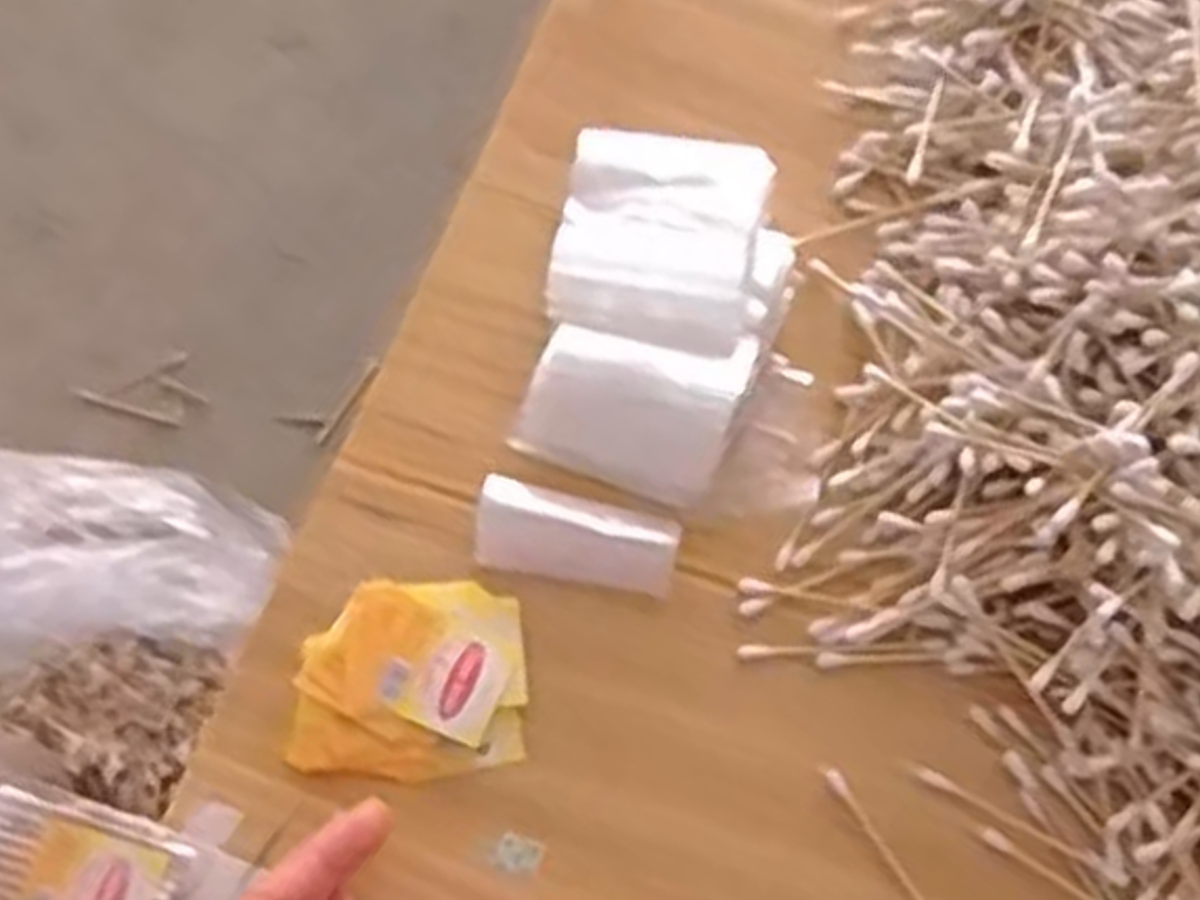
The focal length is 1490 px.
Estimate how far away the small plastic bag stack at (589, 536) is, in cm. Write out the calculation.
Opposite edges: (473, 517), (676, 568)
Physical size ≈ 6.9 cm
Size in the image = √((676 − 473)² + (568 − 517)²) = 209 px
Distance = focal length × physical size ÷ size in the image = 1490 × 6.9 ÷ 209 = 49.2 cm
